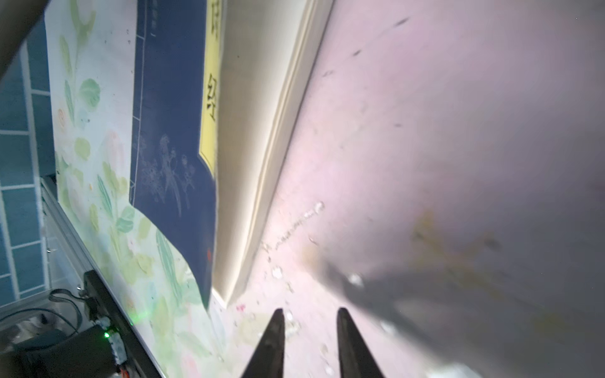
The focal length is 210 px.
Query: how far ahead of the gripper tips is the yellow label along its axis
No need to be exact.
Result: approximately 5 cm
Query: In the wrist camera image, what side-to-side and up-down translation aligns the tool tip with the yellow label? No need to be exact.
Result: left by 6 cm / up by 7 cm
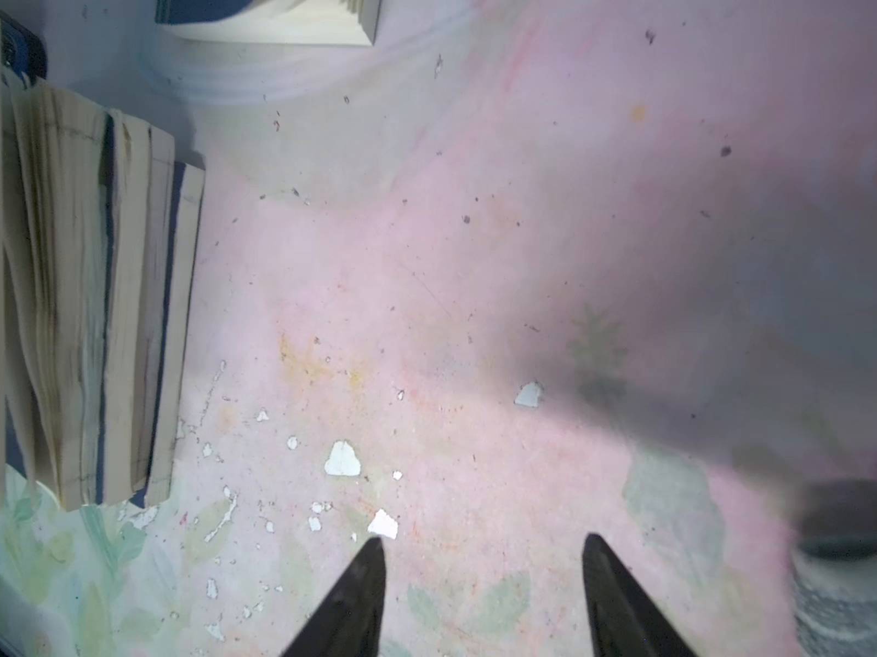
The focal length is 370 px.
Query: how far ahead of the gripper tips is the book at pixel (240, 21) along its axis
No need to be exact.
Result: approximately 16 cm
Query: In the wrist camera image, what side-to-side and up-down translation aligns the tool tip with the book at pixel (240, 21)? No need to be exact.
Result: left by 11 cm / up by 13 cm
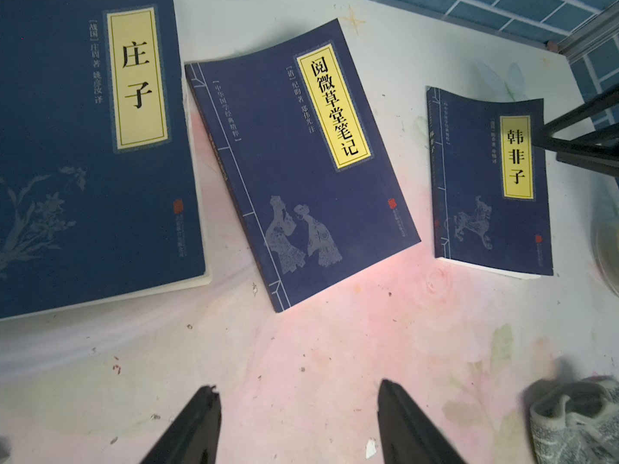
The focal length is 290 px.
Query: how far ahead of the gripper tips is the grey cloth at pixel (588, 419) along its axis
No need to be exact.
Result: approximately 9 cm
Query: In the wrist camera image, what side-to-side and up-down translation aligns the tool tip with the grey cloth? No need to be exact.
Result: right by 26 cm / down by 17 cm
